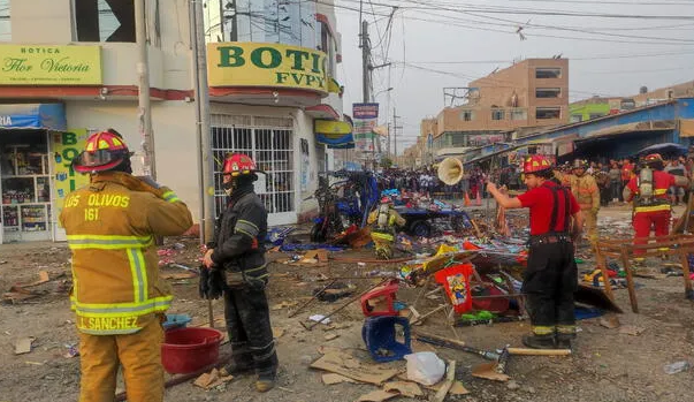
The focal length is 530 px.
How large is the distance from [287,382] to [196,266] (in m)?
5.53

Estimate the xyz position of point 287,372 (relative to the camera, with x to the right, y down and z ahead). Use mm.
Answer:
(-530, 1518, 4687)

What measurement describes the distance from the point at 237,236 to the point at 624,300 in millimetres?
5351

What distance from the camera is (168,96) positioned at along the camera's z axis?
12.8 meters

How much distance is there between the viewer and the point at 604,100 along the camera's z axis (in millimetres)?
75565

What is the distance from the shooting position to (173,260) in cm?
1003

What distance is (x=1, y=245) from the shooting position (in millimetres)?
11904

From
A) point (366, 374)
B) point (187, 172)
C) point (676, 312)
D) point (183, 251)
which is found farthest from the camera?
point (187, 172)

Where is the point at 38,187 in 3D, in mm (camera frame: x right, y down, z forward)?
(-7249, -324, 12390)

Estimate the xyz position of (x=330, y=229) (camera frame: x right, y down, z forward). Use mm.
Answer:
(-361, 645, 11858)

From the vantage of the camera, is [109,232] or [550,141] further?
[550,141]

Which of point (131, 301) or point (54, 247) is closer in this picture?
point (131, 301)

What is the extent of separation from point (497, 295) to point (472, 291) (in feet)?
1.21

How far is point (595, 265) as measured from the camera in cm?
923

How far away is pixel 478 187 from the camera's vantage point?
25829 millimetres

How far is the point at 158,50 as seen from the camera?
12.6 m

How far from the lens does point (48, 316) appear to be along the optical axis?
653cm

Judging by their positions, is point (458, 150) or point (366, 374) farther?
point (458, 150)

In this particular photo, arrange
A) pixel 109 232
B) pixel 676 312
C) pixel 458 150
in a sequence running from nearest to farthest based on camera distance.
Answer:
pixel 109 232 < pixel 676 312 < pixel 458 150

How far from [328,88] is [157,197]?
12075 millimetres

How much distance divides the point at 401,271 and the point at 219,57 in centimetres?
723

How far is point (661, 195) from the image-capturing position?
29.0 ft

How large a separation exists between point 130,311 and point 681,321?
5.87m
